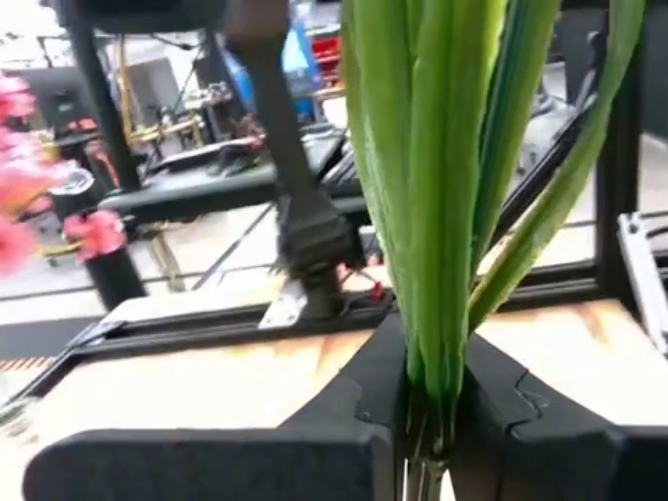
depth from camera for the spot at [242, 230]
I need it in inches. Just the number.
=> 149.3
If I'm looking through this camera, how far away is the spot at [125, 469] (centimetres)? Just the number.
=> 3.7
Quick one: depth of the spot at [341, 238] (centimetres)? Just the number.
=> 55.1
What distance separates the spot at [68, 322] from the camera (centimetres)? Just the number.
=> 295.7
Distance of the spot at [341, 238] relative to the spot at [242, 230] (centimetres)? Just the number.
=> 333.1
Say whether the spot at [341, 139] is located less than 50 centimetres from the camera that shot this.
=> No
